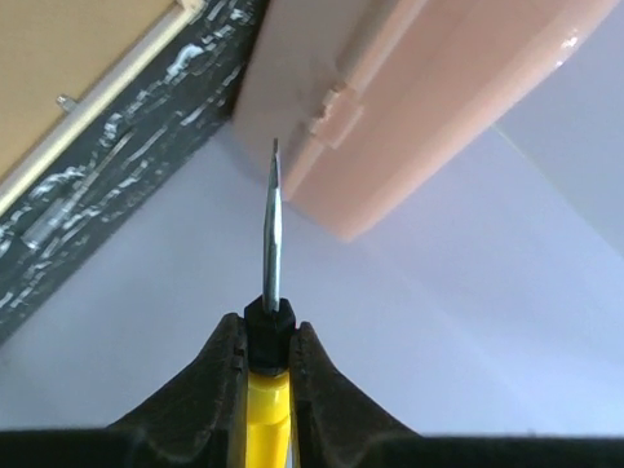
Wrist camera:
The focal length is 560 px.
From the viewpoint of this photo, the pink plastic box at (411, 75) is 453 mm away.
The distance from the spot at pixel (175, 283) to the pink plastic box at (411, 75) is 433 mm.
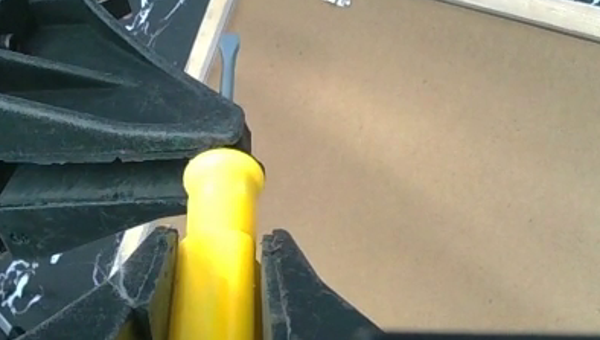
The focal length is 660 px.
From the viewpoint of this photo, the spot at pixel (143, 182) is 171 mm away.
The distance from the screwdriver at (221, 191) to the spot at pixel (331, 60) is 303 mm.
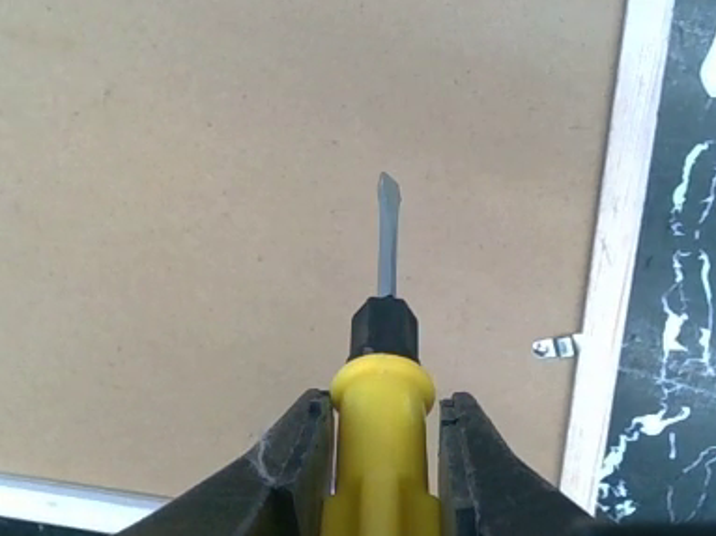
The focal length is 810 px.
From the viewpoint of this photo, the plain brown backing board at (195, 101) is 315 mm away.
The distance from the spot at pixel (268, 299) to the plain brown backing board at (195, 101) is 80 mm.
